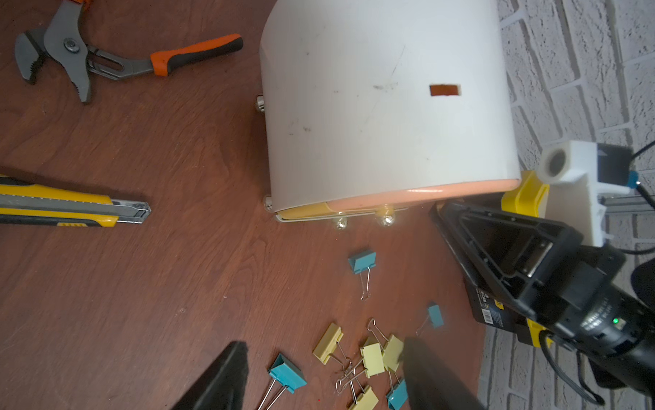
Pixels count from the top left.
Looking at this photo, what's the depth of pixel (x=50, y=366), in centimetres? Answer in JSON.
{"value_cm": 20.9}

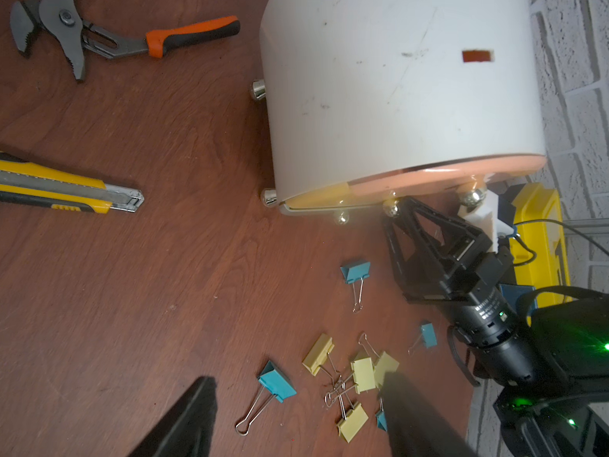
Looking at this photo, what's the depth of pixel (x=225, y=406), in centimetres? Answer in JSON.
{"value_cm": 30.3}

